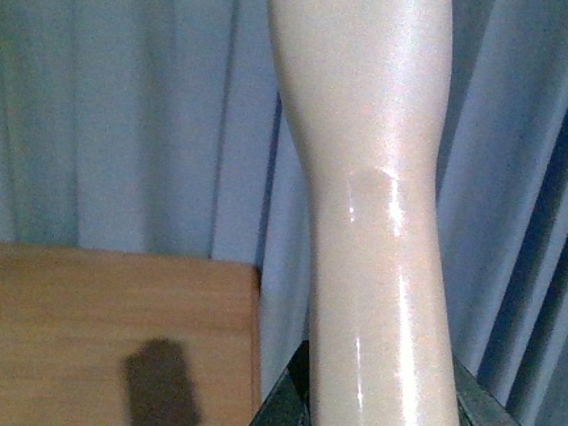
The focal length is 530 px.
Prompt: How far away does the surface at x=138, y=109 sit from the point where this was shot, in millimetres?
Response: 698 millimetres

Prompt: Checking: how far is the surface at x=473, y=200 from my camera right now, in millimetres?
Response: 781 millimetres

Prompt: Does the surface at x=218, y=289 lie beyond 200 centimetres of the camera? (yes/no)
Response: No

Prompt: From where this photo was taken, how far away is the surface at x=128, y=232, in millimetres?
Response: 760 millimetres

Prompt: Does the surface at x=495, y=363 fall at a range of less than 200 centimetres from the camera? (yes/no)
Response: Yes

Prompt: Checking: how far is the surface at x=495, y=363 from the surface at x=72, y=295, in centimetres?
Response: 67.7 centimetres

